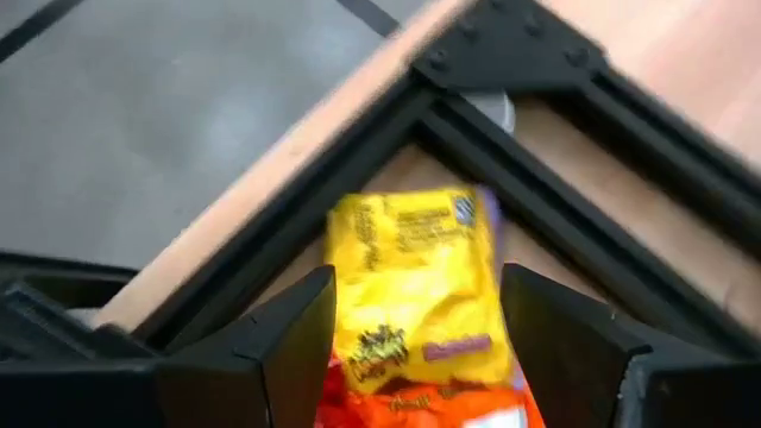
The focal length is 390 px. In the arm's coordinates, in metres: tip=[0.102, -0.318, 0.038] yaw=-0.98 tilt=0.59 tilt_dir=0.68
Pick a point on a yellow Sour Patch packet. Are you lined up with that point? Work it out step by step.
Yellow Sour Patch packet: at (421, 333)
Going straight down, the gripper lands at: (421, 285)
Offset right in the picture ≈ 0.000 m
Offset up in the picture ≈ -0.017 m
Picture right, in the arm's axes = (cos(yaw), sin(yaw)) = (cos(-0.98), sin(-0.98)) = (0.557, -0.830)
Picture up, in the arm's axes = (-sin(yaw), cos(yaw)) = (0.830, 0.557)
Move = offset right · picture right + offset up · picture up = 0.000 · (0.557, -0.830) + (-0.017) · (0.830, 0.557) = (-0.014, -0.009) m
Target = tip + move = (0.102, -0.318) + (-0.014, -0.009) = (0.088, -0.327) m
Length of the move = √((-0.014)² + (-0.009)²) = 0.017 m
Lined up (within 0.02 m)? 0.017 < 0.02, so yes
